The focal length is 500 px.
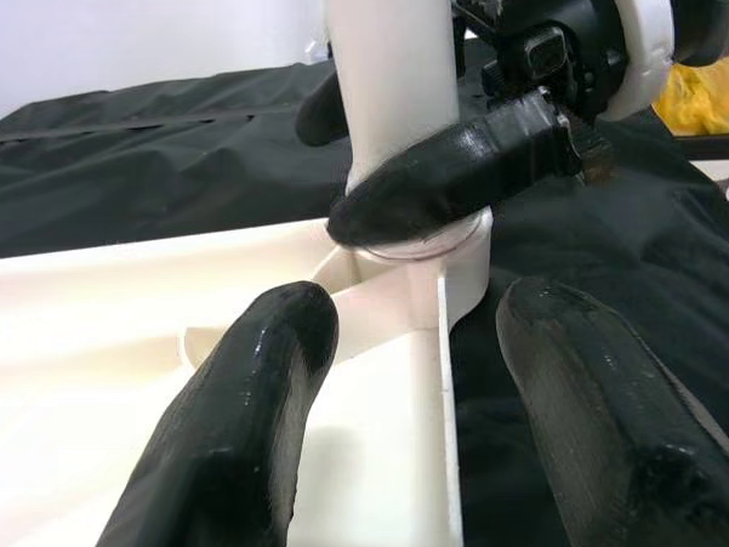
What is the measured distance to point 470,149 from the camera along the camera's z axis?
0.450ft

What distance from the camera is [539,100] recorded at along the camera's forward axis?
14.0cm

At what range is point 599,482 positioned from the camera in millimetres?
62

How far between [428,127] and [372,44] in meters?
0.030

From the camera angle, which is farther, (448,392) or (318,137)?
(318,137)

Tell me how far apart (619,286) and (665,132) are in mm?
142

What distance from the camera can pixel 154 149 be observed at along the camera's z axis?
372mm

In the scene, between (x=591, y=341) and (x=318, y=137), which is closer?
(x=591, y=341)

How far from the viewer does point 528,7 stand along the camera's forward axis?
14.5 cm

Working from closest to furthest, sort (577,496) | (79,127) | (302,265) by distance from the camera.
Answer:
(577,496), (302,265), (79,127)

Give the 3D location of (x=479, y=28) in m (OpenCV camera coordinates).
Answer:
(0.037, -0.078, 0.157)

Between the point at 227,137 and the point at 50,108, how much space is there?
0.823 ft

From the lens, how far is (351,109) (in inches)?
6.58

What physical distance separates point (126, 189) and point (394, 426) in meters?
0.264

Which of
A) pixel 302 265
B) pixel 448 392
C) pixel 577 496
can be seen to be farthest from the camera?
pixel 302 265

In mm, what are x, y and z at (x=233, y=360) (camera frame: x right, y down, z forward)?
(-18, 12, 68)

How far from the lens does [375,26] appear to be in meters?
0.145

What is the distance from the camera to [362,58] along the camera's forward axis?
0.152m

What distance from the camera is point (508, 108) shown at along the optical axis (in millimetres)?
140

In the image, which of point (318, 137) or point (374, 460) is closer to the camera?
point (374, 460)

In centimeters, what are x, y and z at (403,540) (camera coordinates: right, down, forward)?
(1.0, 6.7, 12.3)

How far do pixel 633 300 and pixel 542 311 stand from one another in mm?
129

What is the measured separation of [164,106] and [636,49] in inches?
16.00
